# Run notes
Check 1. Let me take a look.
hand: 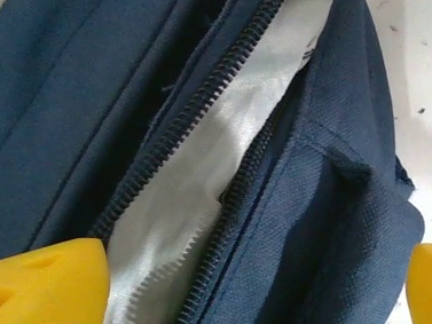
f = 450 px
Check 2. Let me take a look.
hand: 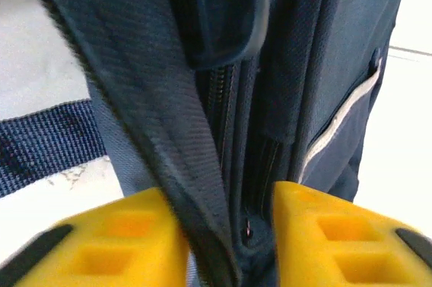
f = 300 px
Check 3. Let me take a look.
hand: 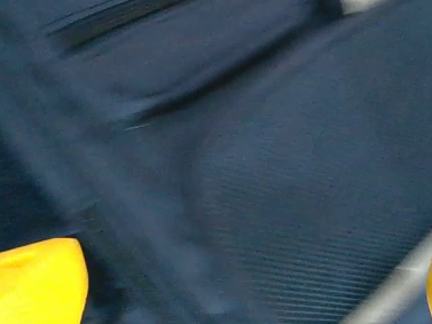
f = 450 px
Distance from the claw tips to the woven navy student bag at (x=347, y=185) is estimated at 101 millimeters.
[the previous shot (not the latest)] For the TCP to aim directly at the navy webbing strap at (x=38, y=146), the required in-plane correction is 72 millimeters to the left and 5 millimeters up.
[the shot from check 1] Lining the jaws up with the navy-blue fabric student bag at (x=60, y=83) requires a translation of 53 millimeters to the left and 24 millimeters up.
